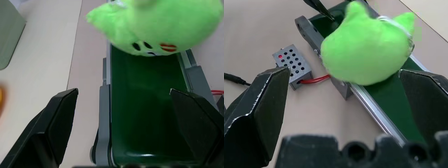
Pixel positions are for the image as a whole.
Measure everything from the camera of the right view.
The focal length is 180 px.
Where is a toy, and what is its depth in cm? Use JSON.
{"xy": [368, 47], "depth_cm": 17.1}
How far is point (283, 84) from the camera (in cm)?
9.0
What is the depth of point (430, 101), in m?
0.075
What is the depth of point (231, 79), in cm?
28.8
